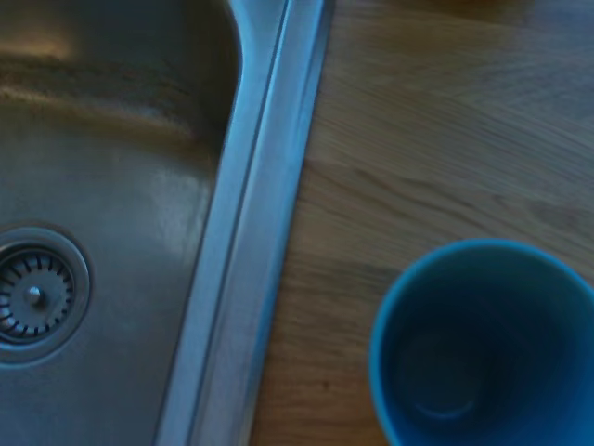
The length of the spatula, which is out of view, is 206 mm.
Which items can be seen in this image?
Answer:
A metal sink with a drain strainer, a wooden countertop and a blue cup are visible.
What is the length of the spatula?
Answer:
206 mm
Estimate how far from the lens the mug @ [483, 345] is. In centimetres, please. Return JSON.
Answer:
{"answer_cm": 27.5}
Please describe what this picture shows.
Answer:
The picture shows a downward view of a blue cup standing on a wooden countertop beside a stainless steel sink.
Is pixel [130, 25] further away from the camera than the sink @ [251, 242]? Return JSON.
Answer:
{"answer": true}
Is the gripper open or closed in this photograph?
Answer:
The gripper is not visible.
